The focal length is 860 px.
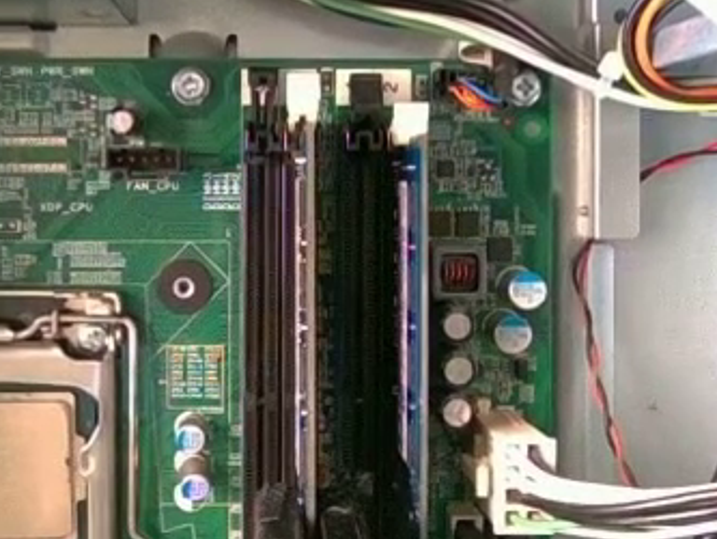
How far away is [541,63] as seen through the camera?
0.587ft

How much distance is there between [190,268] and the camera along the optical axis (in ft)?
0.603

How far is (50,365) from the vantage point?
17.8 centimetres

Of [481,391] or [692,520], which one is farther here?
[481,391]

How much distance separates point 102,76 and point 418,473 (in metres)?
0.104

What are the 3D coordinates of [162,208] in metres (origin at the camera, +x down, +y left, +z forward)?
(-0.013, 0.043, 0.183)

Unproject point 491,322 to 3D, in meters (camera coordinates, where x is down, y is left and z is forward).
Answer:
(0.011, -0.028, 0.187)

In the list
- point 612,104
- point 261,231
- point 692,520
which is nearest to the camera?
point 692,520

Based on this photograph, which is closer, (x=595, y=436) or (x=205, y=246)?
(x=205, y=246)

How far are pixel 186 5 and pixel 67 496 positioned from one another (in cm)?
11.1

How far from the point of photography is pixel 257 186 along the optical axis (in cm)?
17.4

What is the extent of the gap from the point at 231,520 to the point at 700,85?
0.132 m

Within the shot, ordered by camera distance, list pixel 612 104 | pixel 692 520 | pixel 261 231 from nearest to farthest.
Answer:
pixel 692 520 < pixel 261 231 < pixel 612 104

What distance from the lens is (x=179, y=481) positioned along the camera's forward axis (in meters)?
0.188

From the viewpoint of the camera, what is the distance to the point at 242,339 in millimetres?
183

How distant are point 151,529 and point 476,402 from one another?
0.076m

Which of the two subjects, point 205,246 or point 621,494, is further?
point 205,246

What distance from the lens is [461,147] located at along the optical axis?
0.190 m

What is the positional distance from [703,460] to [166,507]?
12.8 cm

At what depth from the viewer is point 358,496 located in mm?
185

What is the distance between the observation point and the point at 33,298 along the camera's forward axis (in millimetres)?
180

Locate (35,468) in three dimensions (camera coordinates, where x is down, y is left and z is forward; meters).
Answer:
(0.042, 0.069, 0.179)

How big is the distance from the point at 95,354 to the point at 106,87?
58 millimetres
